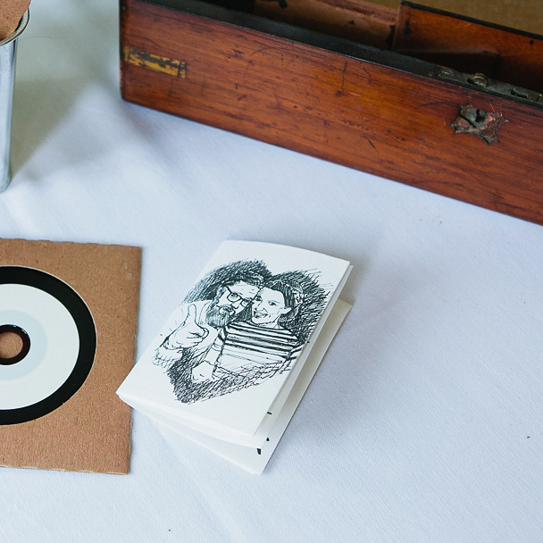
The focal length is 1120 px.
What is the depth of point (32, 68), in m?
0.691
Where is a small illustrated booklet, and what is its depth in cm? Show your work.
Position in the image: (241, 348)
Edge pixels: (179, 431), (314, 254)
Apparent size = √((314 − 179)² + (431 − 254)²) = 223 px
True size ≈ 10.5 cm
Depth = focal length × true size ÷ apparent size = 1120 × 10.5 ÷ 223 = 52.7 cm
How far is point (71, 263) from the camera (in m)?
0.582
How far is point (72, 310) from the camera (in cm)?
56.3
